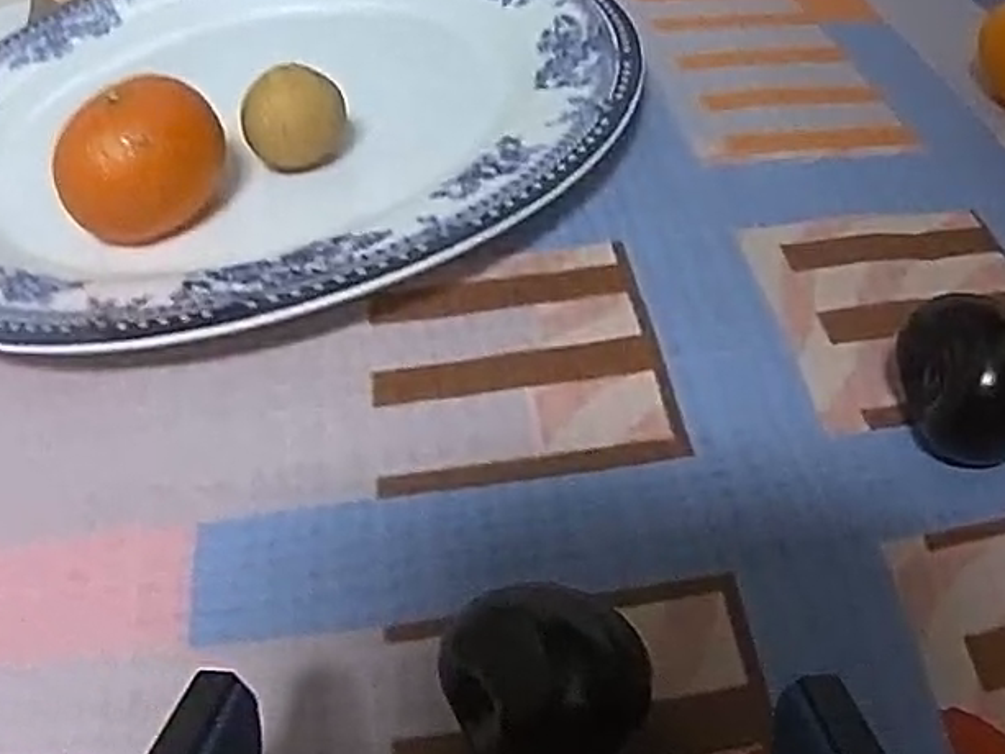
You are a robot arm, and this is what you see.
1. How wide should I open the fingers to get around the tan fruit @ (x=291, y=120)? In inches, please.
1.0 in
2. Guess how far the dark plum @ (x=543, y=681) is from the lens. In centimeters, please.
12.0 cm
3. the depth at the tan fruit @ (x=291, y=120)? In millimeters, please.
222 mm
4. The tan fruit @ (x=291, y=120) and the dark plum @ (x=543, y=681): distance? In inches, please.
6.1 in
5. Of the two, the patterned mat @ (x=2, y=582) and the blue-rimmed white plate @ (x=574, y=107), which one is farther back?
the blue-rimmed white plate
